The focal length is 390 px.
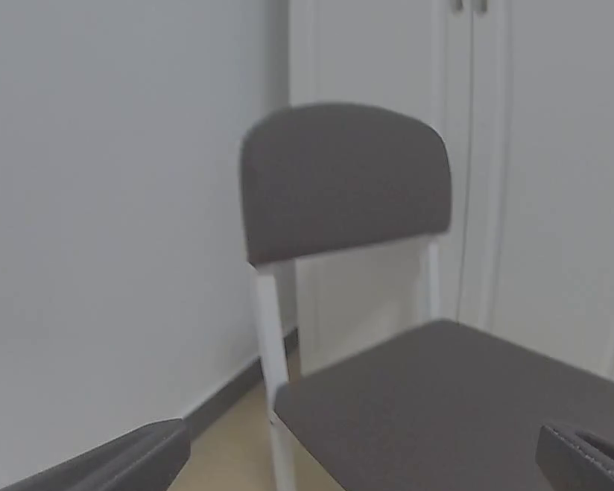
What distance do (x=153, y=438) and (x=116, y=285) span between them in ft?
2.498

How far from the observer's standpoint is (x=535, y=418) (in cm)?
39.3

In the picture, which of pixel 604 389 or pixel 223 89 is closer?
pixel 604 389

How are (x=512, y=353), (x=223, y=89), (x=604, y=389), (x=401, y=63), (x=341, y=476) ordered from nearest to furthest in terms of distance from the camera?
(x=341, y=476) < (x=604, y=389) < (x=512, y=353) < (x=401, y=63) < (x=223, y=89)

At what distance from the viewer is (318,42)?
77.1 cm

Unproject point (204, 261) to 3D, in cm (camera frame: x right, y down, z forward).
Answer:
(-25.8, 4.1, 96.8)

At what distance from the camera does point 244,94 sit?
101.3cm

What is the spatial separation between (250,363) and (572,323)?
2.912 feet

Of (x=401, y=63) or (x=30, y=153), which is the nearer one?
(x=30, y=153)

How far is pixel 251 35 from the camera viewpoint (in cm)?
99.6

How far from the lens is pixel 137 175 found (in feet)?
2.537

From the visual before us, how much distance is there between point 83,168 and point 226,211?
409 millimetres

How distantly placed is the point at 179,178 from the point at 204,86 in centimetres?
23.3

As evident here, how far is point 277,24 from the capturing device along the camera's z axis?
3.558ft

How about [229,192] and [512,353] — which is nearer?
[512,353]

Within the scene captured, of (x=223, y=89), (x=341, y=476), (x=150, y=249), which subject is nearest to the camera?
(x=341, y=476)

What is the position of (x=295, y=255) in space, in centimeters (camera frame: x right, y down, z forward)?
(-1.5, 1.3, 50.1)

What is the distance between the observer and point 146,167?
0.790 metres

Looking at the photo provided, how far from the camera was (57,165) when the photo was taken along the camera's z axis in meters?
0.623

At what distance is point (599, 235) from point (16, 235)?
3.360 ft

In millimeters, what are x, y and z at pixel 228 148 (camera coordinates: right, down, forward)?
(-208, -251, 992)

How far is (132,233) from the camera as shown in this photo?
780 mm

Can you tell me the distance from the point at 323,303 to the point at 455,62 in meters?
0.607
